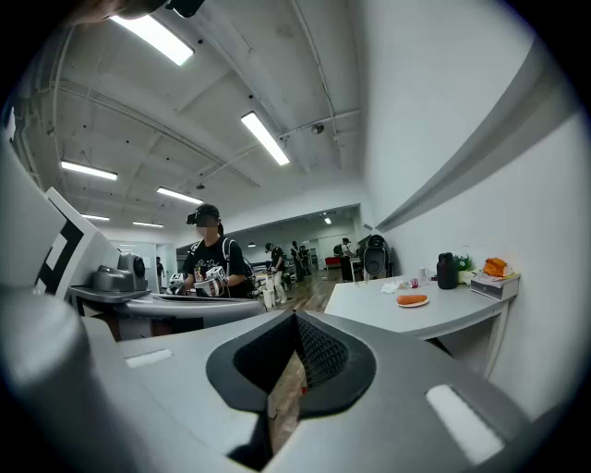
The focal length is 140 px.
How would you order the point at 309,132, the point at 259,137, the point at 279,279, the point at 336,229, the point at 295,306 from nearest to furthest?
the point at 259,137 → the point at 309,132 → the point at 295,306 → the point at 279,279 → the point at 336,229

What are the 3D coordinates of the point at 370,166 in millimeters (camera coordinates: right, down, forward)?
(1198, -1156, 1950)

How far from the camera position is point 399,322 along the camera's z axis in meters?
0.446

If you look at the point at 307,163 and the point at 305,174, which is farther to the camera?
the point at 305,174

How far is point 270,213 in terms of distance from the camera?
3.538 metres

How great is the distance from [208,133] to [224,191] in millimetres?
2390

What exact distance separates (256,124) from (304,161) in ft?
5.068

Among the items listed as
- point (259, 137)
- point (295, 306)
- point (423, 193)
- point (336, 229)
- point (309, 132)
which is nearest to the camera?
point (423, 193)

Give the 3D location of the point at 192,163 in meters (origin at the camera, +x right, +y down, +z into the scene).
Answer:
(-2.311, -1.658, 2.465)

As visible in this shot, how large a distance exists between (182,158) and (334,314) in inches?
144.70

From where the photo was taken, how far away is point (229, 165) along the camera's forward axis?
8.736ft

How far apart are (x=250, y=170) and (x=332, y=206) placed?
6.953 ft

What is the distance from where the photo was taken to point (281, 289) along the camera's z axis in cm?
306.9

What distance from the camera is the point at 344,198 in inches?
116.46

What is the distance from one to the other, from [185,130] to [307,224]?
4269 mm

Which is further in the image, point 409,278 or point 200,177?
point 200,177

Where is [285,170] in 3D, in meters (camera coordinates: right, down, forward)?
(-0.268, -1.718, 3.311)

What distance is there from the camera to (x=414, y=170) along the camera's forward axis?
0.834 m

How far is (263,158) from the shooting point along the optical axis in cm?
274.6

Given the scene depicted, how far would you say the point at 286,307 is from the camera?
272.7cm

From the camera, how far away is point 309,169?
314.8 centimetres

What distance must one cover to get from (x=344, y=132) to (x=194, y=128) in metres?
2.468

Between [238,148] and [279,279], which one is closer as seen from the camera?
[238,148]
